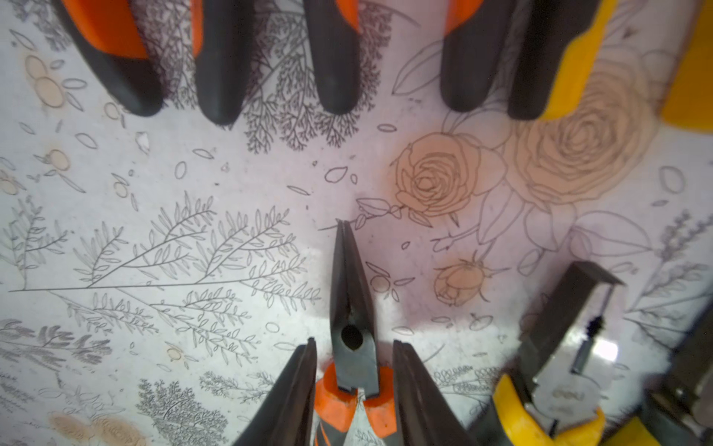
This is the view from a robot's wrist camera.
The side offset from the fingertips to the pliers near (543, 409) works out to 7.2 centimeters to the right.
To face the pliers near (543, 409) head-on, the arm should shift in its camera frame down.
